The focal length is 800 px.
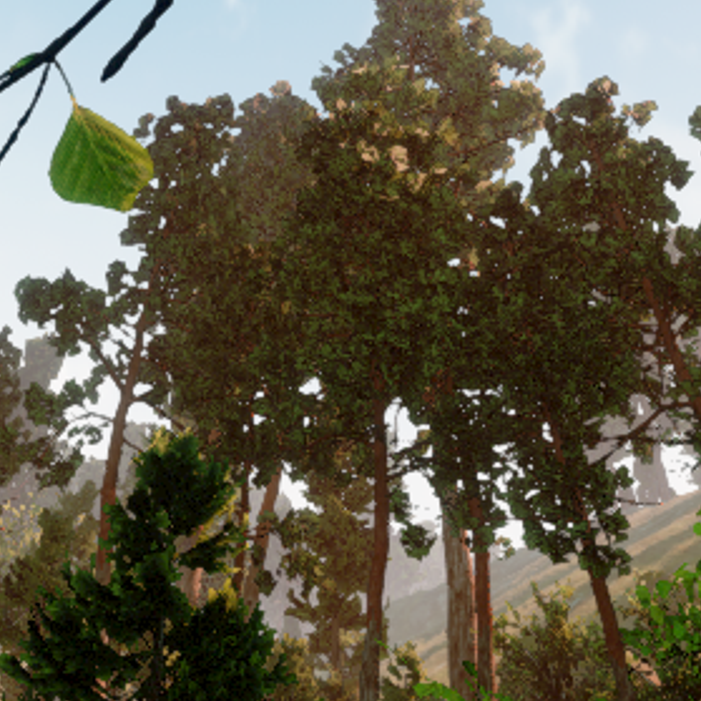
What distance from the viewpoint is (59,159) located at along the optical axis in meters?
2.11

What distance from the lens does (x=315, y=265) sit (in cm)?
3276

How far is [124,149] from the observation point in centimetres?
216

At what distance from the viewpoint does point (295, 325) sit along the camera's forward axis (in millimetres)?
37853

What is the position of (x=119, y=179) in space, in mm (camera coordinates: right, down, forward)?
(-673, -494, 2209)

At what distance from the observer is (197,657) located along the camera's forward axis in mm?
11680

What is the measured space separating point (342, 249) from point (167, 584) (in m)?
26.0

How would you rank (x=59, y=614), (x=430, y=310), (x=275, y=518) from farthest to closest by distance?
(x=275, y=518)
(x=430, y=310)
(x=59, y=614)

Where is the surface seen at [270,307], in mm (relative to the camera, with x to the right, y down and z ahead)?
(-3953, -2173, 37804)

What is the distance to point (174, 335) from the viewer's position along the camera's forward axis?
147ft

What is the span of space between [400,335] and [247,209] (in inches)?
1310

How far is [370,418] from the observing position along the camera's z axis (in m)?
36.2

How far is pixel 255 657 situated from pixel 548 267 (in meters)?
26.8

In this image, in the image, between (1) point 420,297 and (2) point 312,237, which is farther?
(2) point 312,237

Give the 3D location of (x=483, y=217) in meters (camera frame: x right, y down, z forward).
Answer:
(5.61, -6.12, 36.50)

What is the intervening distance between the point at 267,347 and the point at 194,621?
2056cm

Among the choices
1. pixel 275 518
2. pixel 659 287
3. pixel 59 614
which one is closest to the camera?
pixel 59 614

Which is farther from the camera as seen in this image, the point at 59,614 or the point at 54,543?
the point at 54,543

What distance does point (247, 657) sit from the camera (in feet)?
38.0

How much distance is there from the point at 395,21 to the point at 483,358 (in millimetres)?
37960

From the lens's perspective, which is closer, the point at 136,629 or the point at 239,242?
the point at 136,629

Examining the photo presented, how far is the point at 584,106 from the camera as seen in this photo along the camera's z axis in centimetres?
3908

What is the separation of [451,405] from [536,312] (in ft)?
23.9
